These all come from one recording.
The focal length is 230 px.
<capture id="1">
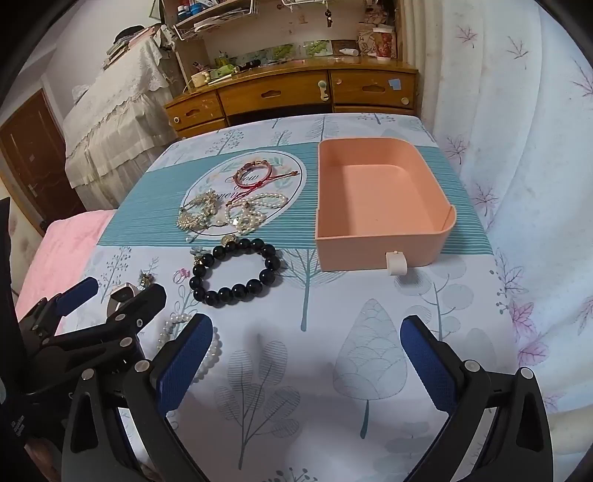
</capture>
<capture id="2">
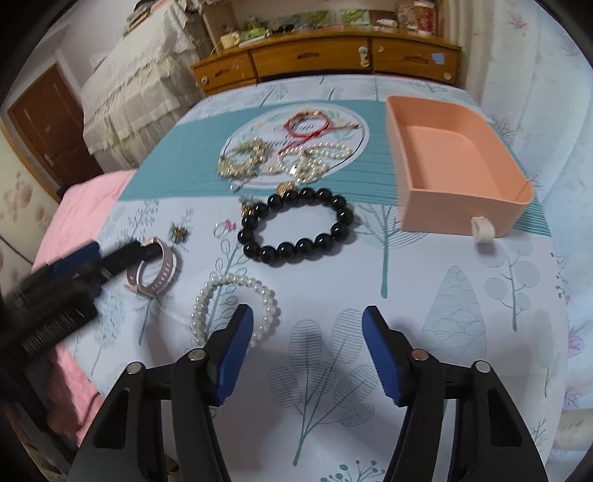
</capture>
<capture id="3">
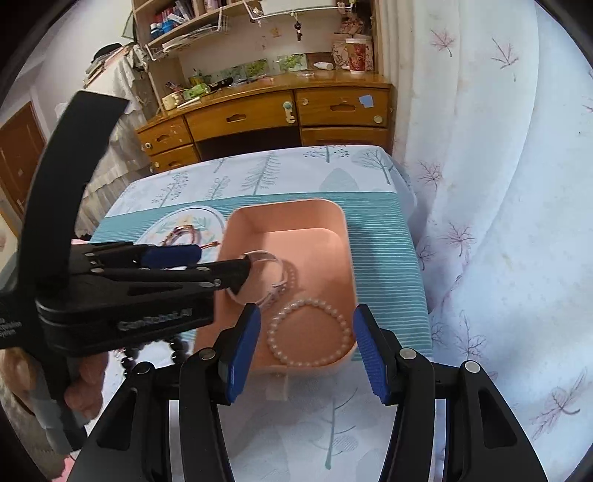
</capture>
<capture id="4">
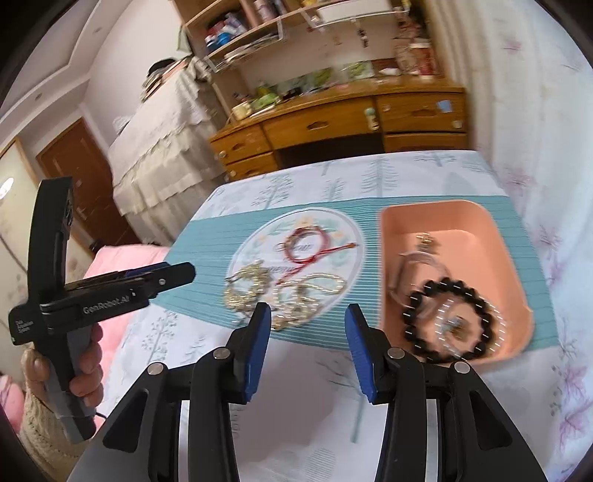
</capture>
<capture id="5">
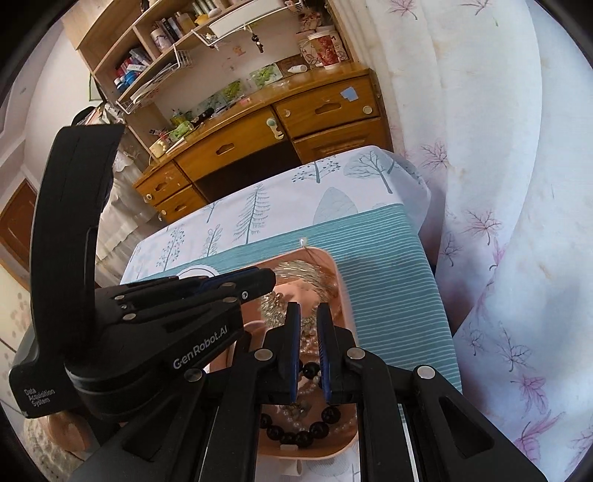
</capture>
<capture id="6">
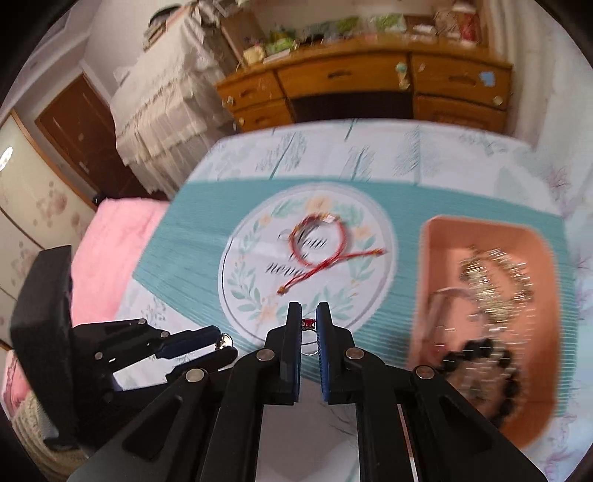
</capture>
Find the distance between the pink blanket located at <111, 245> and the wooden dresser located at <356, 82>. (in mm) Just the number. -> 1187
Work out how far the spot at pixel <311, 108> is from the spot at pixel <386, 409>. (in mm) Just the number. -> 973
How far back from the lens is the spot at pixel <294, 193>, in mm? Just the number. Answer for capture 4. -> 419
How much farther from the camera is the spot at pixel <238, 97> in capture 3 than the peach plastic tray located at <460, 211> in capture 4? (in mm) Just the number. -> 477
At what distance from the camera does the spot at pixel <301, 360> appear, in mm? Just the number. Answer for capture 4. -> 207
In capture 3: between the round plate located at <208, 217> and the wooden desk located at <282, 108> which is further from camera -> wooden desk
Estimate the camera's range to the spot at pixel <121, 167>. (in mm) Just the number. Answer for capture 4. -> 1383
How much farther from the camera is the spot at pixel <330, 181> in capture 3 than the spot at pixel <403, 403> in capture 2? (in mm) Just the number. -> 283
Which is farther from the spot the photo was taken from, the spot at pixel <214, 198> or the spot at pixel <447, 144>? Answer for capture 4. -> spot at pixel <447, 144>
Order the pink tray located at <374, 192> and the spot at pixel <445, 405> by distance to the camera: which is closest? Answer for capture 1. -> spot at pixel <445, 405>
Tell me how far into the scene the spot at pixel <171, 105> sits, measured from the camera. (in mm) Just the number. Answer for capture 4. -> 946
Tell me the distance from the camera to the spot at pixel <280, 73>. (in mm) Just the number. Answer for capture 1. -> 694
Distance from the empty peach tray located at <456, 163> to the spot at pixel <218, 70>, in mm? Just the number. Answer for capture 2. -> 1110
